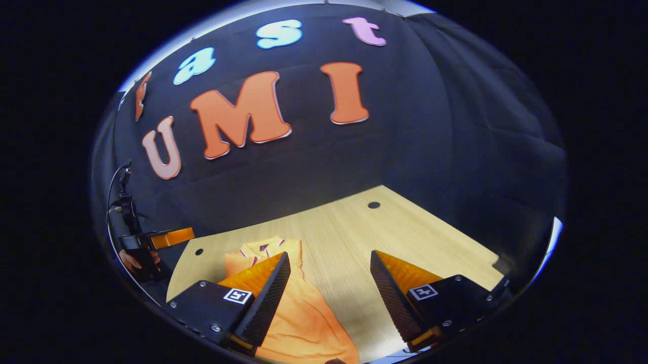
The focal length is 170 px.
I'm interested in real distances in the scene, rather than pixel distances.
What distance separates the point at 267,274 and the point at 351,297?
295mm

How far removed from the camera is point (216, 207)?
614mm

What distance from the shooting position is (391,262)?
0.113 meters

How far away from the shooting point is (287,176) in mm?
639

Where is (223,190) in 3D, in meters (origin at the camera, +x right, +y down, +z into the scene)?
(-0.430, 0.023, 0.591)

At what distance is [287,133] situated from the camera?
56.0 cm

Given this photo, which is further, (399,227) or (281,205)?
(281,205)

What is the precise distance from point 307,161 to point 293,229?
307mm

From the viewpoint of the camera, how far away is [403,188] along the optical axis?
0.766 m

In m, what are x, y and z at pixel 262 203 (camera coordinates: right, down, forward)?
(-0.268, 0.085, 0.665)

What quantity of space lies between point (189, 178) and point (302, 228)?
1.818ft

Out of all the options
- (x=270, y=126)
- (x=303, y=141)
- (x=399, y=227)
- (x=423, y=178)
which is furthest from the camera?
(x=423, y=178)

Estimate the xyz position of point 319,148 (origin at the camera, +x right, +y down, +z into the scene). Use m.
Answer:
(-0.022, -0.167, 0.618)

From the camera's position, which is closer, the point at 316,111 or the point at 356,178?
the point at 316,111

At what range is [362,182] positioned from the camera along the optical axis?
745 millimetres

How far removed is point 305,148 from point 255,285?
1.888ft

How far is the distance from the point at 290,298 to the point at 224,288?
33.6 cm

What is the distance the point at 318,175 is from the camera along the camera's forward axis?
0.670 metres

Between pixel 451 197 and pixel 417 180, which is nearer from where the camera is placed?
pixel 451 197

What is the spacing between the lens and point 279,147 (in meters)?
0.576

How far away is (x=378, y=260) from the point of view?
0.396ft

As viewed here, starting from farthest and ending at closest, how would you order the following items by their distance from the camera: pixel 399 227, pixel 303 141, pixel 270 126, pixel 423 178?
1. pixel 423 178
2. pixel 303 141
3. pixel 270 126
4. pixel 399 227

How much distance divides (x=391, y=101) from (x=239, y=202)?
835 millimetres
